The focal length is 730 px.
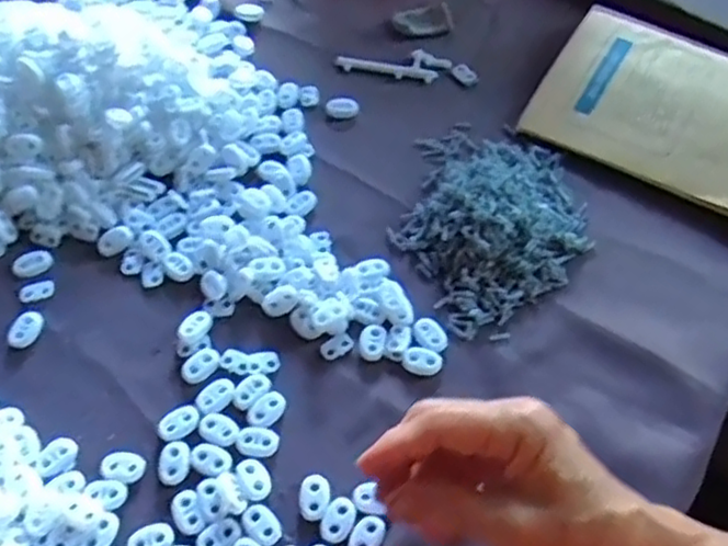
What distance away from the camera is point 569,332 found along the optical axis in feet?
1.437

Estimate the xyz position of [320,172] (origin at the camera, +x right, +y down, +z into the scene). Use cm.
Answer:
(-3.0, -6.9, 50.6)

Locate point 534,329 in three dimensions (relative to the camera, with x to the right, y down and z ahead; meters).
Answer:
(0.102, 0.034, 0.438)

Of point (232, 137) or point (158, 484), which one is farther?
point (232, 137)

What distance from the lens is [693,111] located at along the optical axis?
51.2cm

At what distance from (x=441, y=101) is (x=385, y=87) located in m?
0.046

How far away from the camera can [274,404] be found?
1.340ft

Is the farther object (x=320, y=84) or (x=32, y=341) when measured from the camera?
(x=320, y=84)

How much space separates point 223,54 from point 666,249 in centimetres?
35.3

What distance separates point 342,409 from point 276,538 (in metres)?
0.078

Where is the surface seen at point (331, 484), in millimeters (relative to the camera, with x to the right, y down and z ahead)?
(-17, 111, 385)

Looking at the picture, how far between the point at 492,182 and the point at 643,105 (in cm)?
14.1

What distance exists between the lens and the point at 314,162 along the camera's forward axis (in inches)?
19.95

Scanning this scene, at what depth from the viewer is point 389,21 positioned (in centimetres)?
58.5

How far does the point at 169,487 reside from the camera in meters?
0.385

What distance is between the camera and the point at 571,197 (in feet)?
1.598

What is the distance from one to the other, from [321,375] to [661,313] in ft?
0.688

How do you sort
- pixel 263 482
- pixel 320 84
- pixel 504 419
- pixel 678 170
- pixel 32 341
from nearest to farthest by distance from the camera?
pixel 504 419, pixel 263 482, pixel 32 341, pixel 678 170, pixel 320 84

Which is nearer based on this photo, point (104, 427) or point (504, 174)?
point (104, 427)

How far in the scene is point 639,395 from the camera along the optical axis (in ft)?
1.360

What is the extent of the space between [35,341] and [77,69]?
19.3 centimetres

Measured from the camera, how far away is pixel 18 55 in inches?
19.54

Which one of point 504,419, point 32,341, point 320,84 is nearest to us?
point 504,419
